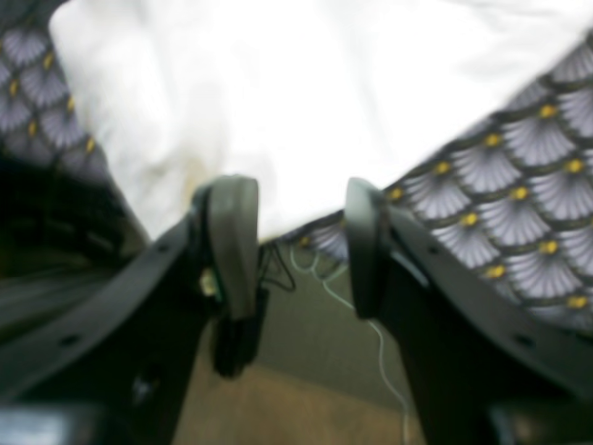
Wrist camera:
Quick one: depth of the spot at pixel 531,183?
16.4 cm.

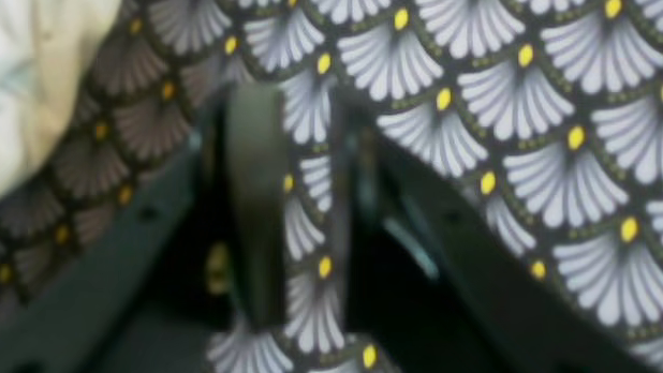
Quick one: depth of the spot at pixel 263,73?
19.4 cm.

